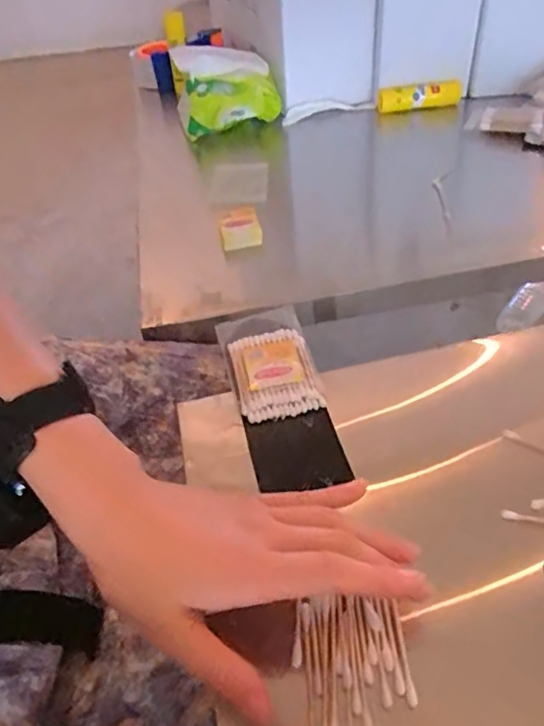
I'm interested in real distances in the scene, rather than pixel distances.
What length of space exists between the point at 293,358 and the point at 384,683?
0.223 metres

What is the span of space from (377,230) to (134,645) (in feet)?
2.548

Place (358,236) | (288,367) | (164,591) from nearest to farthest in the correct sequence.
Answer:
(164,591)
(288,367)
(358,236)

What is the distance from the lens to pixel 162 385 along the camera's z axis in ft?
1.500

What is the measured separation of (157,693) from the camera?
1.105ft

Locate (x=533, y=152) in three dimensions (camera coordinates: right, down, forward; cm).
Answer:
(32.0, -25.8, 69.5)

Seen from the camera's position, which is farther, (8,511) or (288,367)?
(288,367)

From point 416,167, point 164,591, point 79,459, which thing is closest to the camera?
point 164,591

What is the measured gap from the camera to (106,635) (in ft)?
1.264

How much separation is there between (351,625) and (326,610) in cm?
1.5

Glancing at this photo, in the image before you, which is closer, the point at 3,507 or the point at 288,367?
the point at 3,507

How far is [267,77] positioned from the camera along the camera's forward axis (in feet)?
2.500

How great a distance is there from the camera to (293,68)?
0.894 metres

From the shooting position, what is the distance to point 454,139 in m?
0.780

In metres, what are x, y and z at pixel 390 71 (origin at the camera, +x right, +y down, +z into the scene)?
(0.210, -0.518, 1.007)

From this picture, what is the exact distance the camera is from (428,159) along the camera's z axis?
2.719ft

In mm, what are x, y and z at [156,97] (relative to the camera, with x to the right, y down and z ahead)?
(-192, -444, 947)

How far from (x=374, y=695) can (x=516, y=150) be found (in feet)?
2.185

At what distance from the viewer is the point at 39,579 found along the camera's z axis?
1.246 ft

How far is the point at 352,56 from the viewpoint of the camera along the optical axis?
0.818 meters

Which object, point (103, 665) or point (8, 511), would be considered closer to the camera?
point (8, 511)

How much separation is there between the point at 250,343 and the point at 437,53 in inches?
28.77
